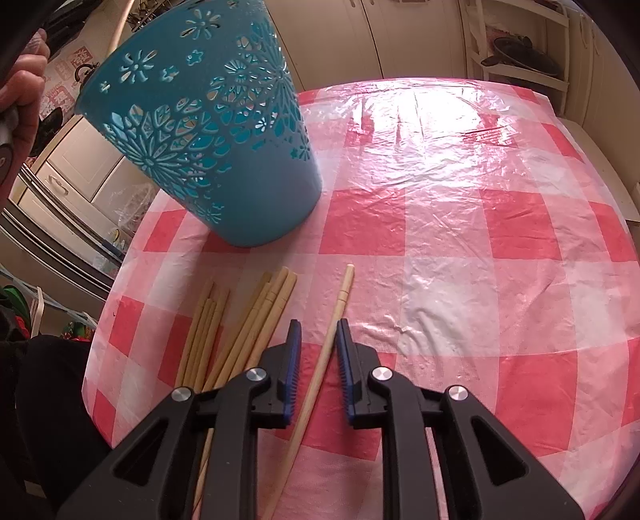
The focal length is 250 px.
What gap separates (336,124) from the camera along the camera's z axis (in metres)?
0.228

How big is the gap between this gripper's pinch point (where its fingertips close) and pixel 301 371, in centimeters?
2.3

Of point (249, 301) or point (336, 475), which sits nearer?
point (336, 475)

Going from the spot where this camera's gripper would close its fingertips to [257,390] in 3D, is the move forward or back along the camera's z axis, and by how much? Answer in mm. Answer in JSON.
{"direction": "back", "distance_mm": 56}

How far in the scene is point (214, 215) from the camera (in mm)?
144

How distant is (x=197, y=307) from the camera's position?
0.166 m

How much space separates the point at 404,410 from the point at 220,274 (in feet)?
0.522

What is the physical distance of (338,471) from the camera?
0.300 ft

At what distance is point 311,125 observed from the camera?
0.794 feet

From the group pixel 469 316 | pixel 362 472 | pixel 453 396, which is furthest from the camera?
pixel 469 316

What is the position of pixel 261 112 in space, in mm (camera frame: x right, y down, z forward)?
(-29, -77, 102)

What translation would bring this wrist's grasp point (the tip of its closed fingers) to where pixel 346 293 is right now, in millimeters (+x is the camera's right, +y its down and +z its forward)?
(14, -22, 10)

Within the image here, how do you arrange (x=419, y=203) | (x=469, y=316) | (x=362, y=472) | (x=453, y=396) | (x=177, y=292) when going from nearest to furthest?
(x=453, y=396), (x=362, y=472), (x=469, y=316), (x=419, y=203), (x=177, y=292)

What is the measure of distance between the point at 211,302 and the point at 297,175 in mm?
108

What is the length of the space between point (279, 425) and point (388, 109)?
28.2 centimetres

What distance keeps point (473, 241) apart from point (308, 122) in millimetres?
220

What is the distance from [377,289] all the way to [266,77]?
128 mm

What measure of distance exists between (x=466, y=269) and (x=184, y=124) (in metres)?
0.161

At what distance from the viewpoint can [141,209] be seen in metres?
0.740

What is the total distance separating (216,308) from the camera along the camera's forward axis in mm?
163

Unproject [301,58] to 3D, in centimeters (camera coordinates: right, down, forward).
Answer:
(-8.1, -91.2, 78.0)

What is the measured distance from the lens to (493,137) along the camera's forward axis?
15.8 cm

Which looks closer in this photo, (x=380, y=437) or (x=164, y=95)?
(x=164, y=95)

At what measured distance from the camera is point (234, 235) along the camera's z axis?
0.548ft

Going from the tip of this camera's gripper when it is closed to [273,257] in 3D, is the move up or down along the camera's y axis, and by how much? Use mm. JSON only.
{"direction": "up", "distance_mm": 44}

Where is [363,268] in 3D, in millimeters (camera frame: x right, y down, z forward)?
(26, 0, 144)

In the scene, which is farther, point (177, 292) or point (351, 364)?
point (177, 292)
